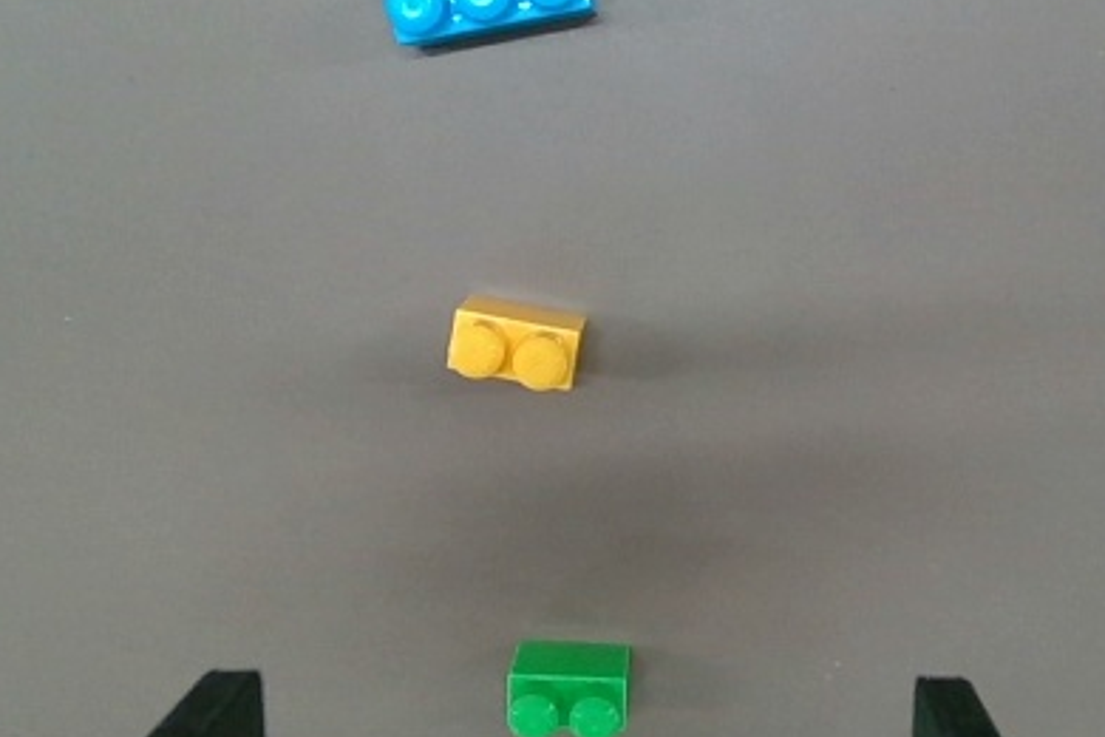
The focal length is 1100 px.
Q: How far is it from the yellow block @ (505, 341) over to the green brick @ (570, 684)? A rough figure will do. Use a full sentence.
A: The straight-line distance between the yellow block @ (505, 341) and the green brick @ (570, 684) is 19 centimeters.
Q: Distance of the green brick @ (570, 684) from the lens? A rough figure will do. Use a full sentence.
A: The distance between the lens and the green brick @ (570, 684) is 58 centimeters.
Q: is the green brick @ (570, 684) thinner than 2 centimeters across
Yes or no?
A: No
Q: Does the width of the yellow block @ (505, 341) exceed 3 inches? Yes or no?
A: No
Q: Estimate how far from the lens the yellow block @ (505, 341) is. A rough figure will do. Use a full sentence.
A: In camera coordinates, the yellow block @ (505, 341) has a depth of 54 centimeters.
